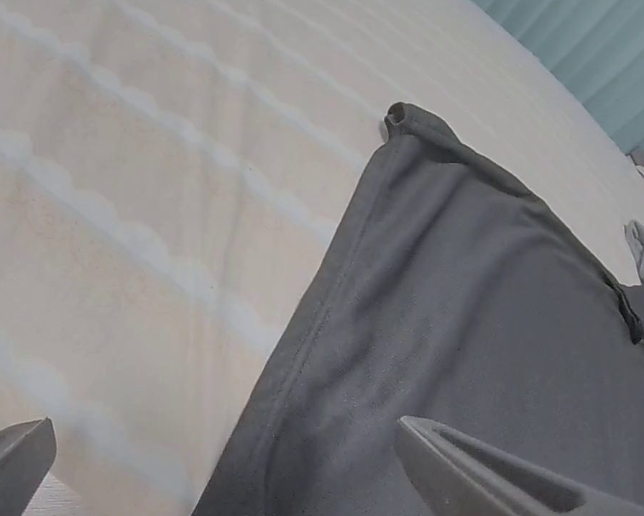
the surface at column 336, row 109 → the surface at column 62, row 359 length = 25.3 cm
the surface at column 239, row 223 distance to camera = 18.8 cm
the surface at column 544, row 381 distance from lens = 26.2 cm
dist the surface at column 326, row 64 to the surface at column 544, row 381 = 31.1 cm
